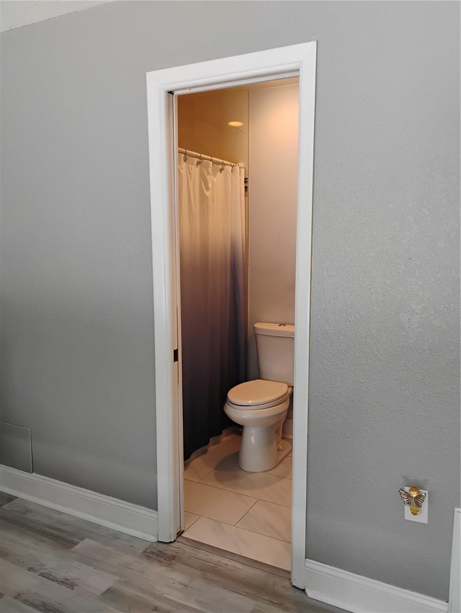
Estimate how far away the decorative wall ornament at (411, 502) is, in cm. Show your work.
Edge pixels: (415, 486), (415, 516)
True size ≈ 10.7 cm
Size in the image = 516 − 486 = 30 px
Focal length ≈ 500 px
Depth = focal length × true size / size in the image = 500 × 10.7 / 30 = 178.3 cm
